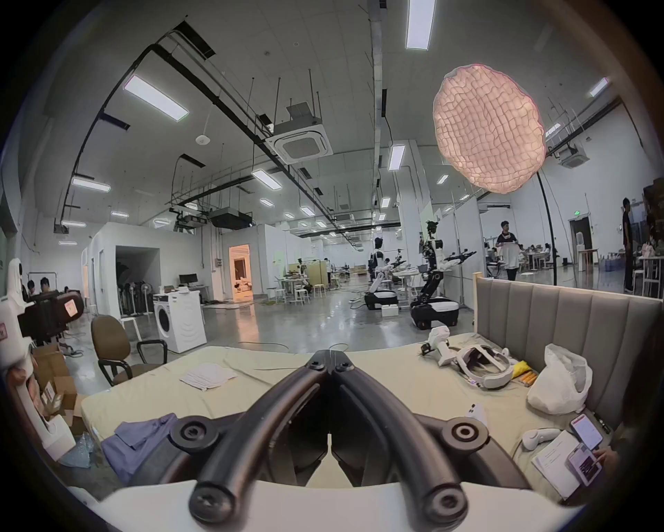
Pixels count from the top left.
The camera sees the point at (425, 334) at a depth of 234.0 cm.
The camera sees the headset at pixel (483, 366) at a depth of 59.3 cm.
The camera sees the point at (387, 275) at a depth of 432.0 cm.
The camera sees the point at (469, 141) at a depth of 91.1 cm.
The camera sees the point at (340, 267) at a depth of 802.2 cm.
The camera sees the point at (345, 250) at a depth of 805.8 cm.
